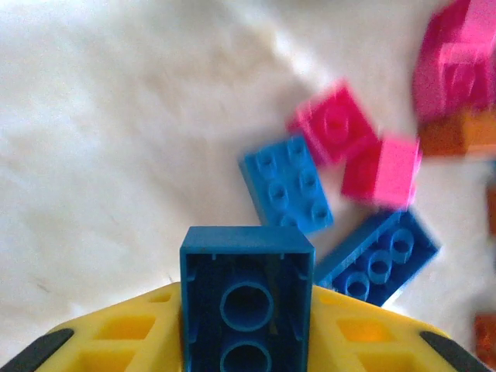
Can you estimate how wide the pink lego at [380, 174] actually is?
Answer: 3.4 cm
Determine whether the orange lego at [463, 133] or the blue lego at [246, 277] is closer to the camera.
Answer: The blue lego
